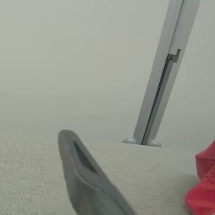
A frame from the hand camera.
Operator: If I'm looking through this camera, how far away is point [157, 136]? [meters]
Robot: roughly 0.842 m
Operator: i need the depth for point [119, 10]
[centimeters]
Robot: roughly 69.0 cm
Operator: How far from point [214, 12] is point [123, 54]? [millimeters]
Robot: roughly 223 mm
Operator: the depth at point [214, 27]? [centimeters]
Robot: roughly 74.8 cm
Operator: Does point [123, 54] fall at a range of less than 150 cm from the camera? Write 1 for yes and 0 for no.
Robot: 1
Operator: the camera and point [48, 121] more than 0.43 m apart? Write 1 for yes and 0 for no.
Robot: 1
